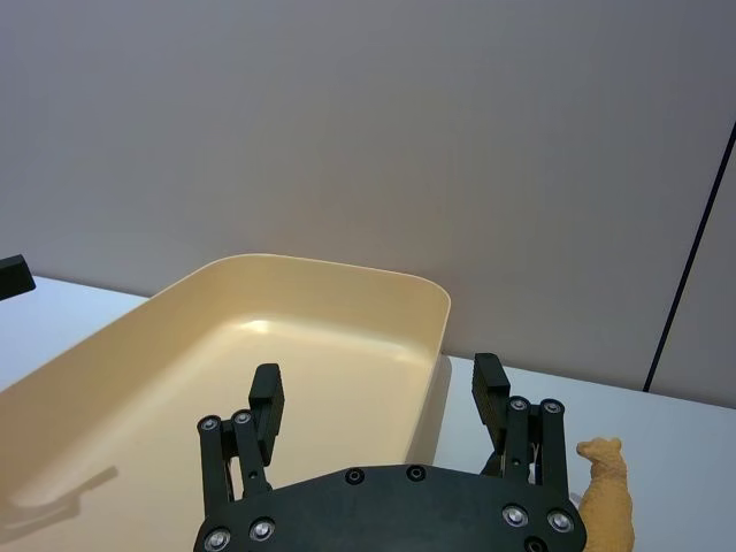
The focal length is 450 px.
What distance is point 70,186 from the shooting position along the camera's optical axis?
0.509 meters

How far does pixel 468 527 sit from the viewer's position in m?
0.102

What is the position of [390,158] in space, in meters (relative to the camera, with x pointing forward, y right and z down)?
(0.405, 0.018, -0.106)

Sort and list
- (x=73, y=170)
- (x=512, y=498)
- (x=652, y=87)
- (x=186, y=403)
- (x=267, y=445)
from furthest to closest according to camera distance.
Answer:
(x=73, y=170)
(x=186, y=403)
(x=652, y=87)
(x=267, y=445)
(x=512, y=498)

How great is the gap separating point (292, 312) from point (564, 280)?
27.0cm

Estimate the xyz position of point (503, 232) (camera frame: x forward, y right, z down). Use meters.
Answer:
(0.406, 0.119, -0.039)

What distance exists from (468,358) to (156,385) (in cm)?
29.7

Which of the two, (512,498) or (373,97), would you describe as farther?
(373,97)

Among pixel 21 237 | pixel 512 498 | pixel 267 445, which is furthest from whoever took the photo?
pixel 21 237

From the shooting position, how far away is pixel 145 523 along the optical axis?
0.293m

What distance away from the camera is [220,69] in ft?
1.349

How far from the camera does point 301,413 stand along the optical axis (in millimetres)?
382

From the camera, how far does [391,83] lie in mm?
379

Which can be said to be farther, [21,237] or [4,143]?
[21,237]

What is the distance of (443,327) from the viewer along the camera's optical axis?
0.368 m

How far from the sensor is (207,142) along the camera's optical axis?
1.458ft

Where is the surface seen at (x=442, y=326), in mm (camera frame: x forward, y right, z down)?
(399, 63, 44)

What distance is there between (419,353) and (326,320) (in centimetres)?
10.3

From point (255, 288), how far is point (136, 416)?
0.542 feet

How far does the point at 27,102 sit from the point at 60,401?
13.78 inches

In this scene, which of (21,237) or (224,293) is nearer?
(224,293)

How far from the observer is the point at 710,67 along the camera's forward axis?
0.321m

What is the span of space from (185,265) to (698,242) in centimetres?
50.3
